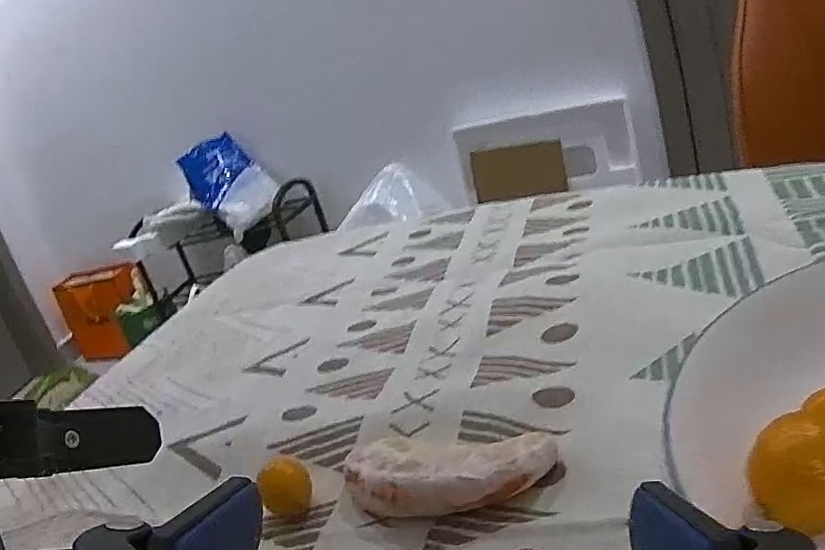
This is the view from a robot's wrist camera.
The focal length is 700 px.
The white bowl at (797,313) won't move. To reach it, does the peeled citrus segment go up or down in the image? up
The peeled citrus segment is the target. Which way does the small orange fruit at (284,486) have to move in the image to reach it, right or left? right
Tell me which way the white bowl at (797,313) should move sideways to be centred in the frame. left
If someone slid the small orange fruit at (284,486) over to the white bowl at (797,313), would it travel up or down in the frame? up
